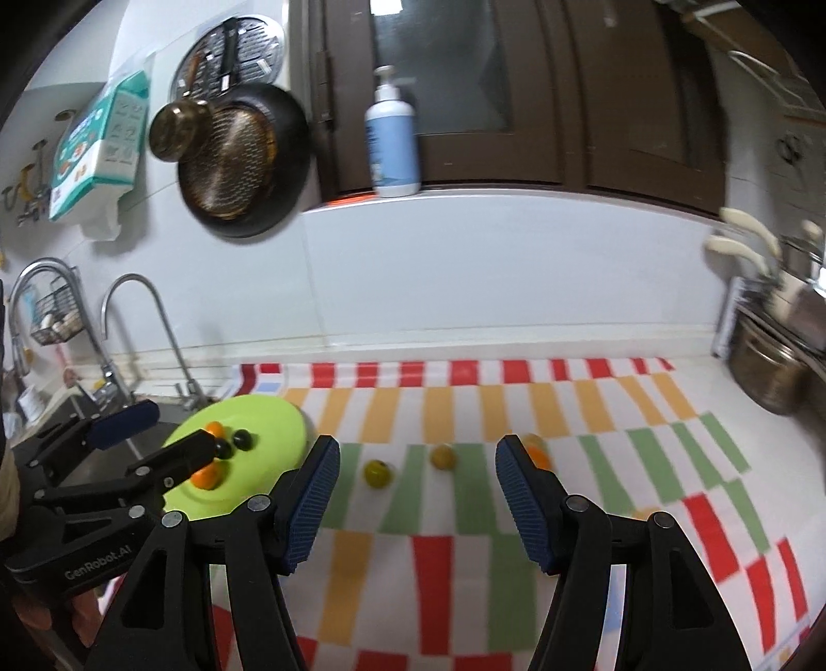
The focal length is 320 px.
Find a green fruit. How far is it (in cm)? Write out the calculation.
Position in the image: (376, 472)
Edges: (366, 463), (388, 486)
Span in the image = √((388 − 366)² + (486 − 463)²) = 32 px
Physical span ≈ 3.1 cm
Depth = focal length × physical span ÷ span in the image = 320 × 3.1 ÷ 32 = 31.0 cm
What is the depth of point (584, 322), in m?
0.434
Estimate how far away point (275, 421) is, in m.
0.370
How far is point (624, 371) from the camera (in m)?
0.414
